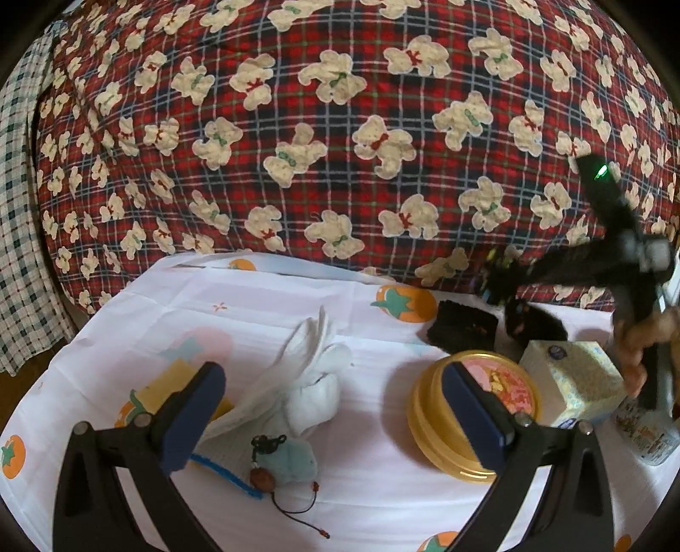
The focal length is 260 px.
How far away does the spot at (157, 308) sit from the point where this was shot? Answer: 0.297 m
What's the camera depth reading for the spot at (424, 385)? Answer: 0.175 m
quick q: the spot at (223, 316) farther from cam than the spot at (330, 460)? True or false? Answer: True
